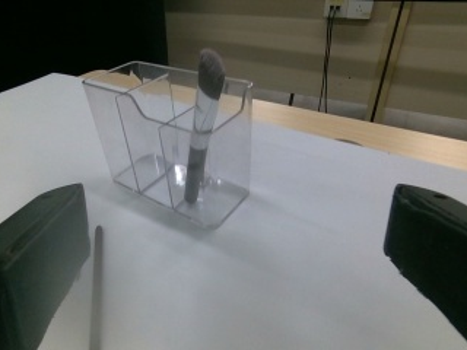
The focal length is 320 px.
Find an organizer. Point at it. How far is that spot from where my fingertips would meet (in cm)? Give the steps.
Where the fingertips would meet: at (233, 192), depth ~ 11.2 cm
Organizer: at (123, 94), depth ~ 22.7 cm
Ahead = object depth - fingertip depth = 22.7 - 11.2 = 11.5 cm
Right of the fingertips ~ -7.0 cm
Down from the fingertips ~ -6.4 cm
Total distance = sqrt(ahead**2 + right**2 + down**2) = sqrt(11.5**2 + (-7.0)**2 + (-6.4)**2) = 14.9 cm
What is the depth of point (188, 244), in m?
0.240
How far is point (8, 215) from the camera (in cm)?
28.1
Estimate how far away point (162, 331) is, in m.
0.187
